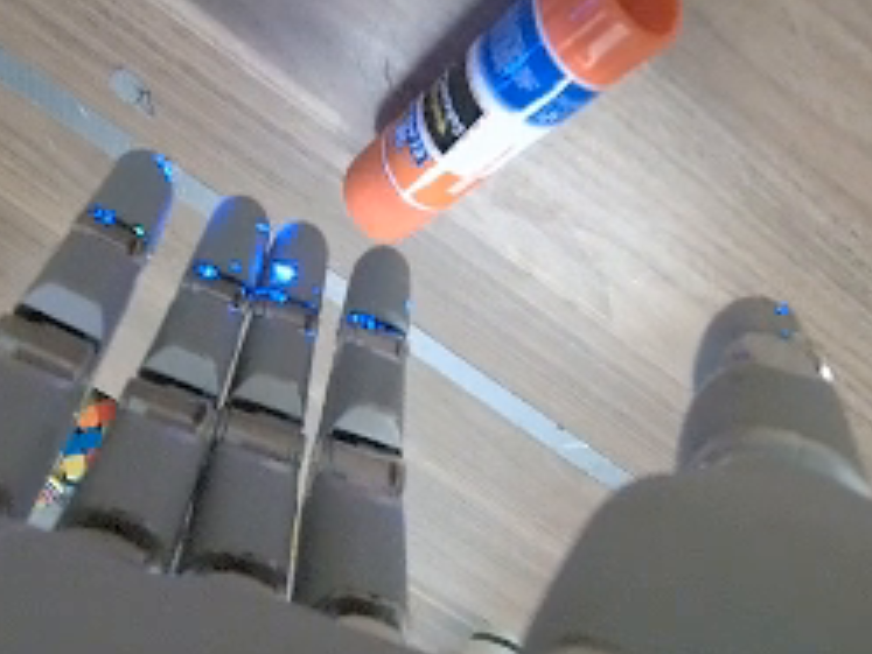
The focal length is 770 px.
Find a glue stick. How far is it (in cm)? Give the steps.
Position in the image: (509, 78)
Edge pixels: (472, 47), (552, 130)
Apparent size = sqrt((552 - 472)**2 + (130 - 47)**2) = 115 px
Actual size ~ 2.6 cm
Distance = focal length * actual size / apparent size = 770 * 2.6 / 115 = 17.4 cm
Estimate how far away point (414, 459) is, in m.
0.424
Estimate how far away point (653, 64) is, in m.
0.189
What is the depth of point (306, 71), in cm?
23.1
